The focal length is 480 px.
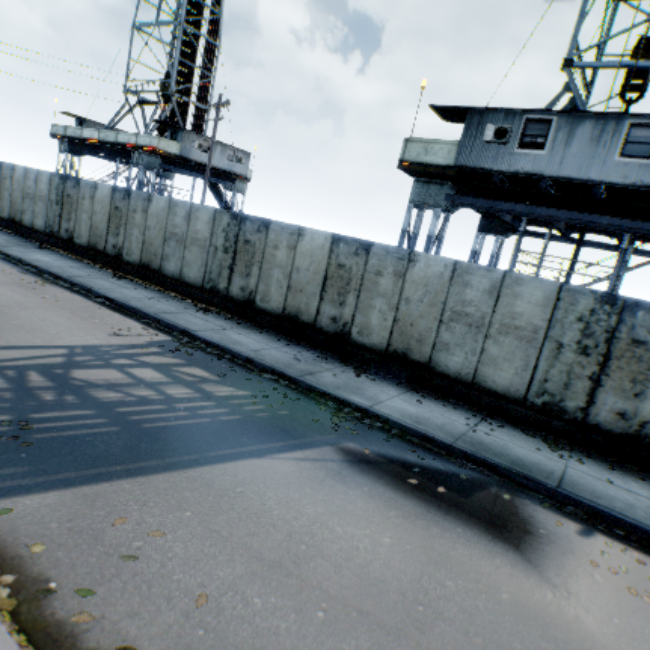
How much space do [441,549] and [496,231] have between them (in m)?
21.9

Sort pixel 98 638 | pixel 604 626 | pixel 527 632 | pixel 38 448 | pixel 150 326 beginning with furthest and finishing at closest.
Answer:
pixel 150 326, pixel 38 448, pixel 604 626, pixel 527 632, pixel 98 638

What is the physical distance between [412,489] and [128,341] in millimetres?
7728

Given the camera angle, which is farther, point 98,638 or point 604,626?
point 604,626

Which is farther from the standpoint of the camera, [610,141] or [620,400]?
[610,141]

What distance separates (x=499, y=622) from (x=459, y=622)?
505 mm

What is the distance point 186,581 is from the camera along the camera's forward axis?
4752mm

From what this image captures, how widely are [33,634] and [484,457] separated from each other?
7597mm

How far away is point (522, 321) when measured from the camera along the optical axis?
454 inches

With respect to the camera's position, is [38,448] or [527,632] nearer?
[527,632]

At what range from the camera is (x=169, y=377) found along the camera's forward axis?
999 centimetres

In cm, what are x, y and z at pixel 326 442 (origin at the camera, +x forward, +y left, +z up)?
(870, -1, -212)

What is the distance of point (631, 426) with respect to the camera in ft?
34.5

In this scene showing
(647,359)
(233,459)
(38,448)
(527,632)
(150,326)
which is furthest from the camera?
(150,326)

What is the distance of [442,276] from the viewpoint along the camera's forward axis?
12.5 m

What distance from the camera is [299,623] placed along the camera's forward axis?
4.60 metres

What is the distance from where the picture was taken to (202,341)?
42.3 ft

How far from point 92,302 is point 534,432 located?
1288 cm

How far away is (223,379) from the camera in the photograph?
1066 cm

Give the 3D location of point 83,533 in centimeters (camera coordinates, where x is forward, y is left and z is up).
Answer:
(504, 260, -223)

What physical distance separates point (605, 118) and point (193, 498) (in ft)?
46.8

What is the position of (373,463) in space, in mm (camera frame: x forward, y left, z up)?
(8312, -805, -2375)

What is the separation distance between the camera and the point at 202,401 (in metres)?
9.17
